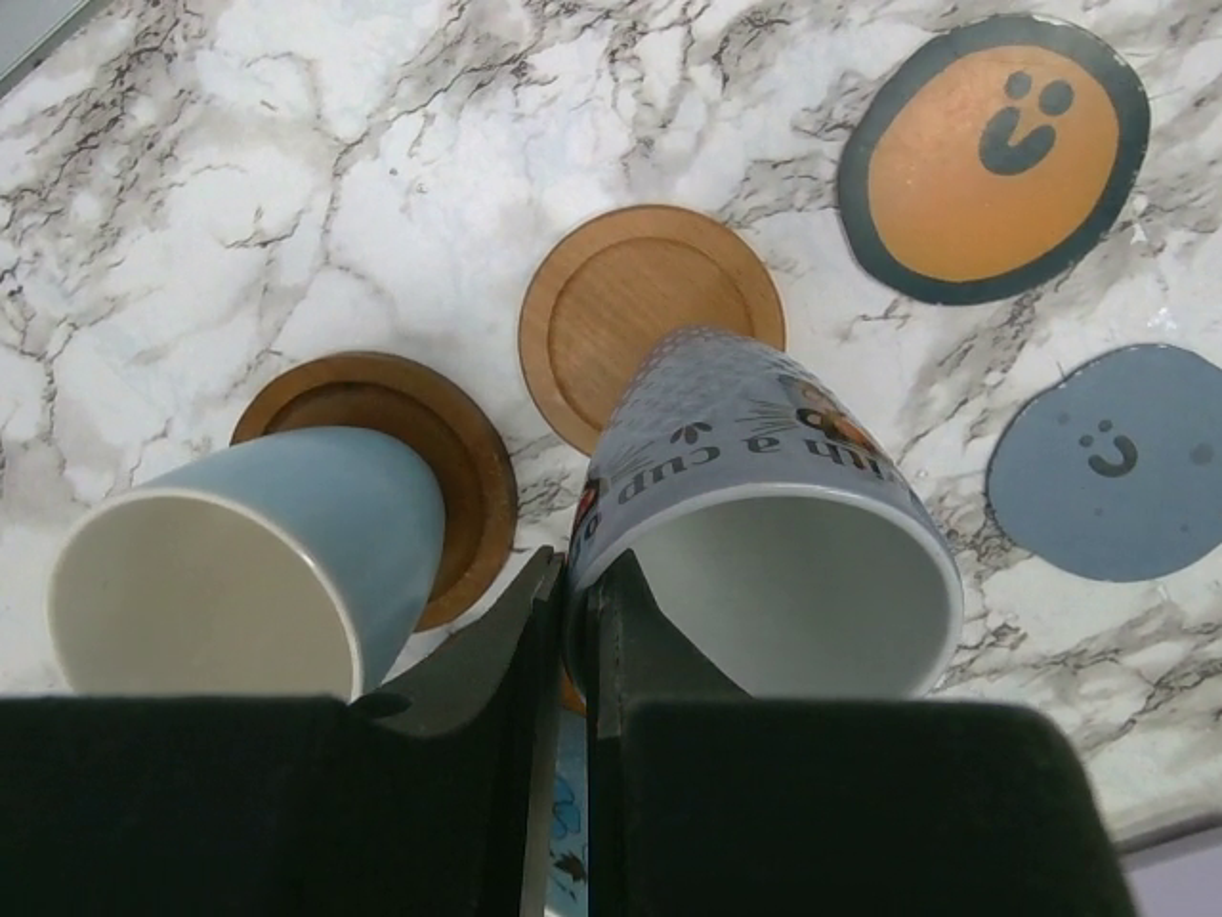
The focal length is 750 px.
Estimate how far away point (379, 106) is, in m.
0.246
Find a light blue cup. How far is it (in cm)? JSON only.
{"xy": [270, 568], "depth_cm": 20.8}
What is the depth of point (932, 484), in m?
0.264
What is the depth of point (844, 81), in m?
0.230
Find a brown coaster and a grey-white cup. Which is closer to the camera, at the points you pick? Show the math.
Brown coaster: pixel (646, 272), depth ≈ 24.9 cm
Grey-white cup: pixel (795, 558), depth ≈ 17.3 cm
Comparison: 17.3 < 24.9
Answer: grey-white cup
